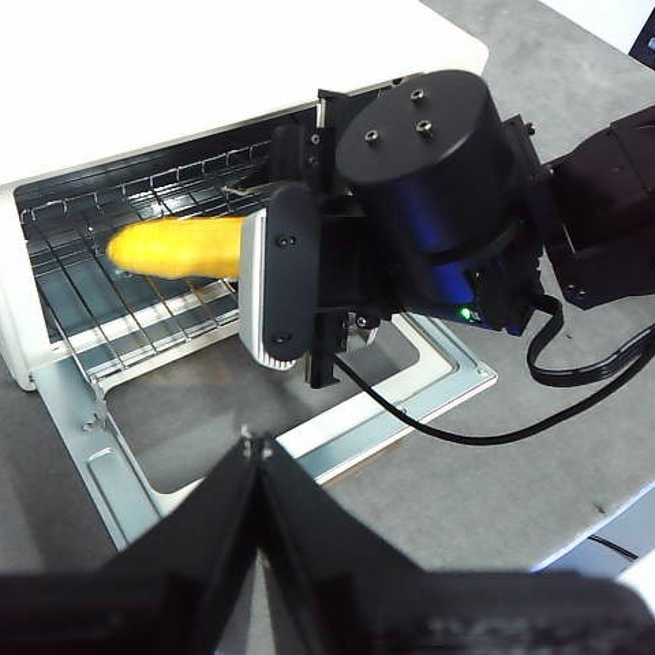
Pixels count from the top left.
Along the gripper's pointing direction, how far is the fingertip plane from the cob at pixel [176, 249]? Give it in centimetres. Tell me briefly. About 24.1 cm along the axis.
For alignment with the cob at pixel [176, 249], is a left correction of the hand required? Yes
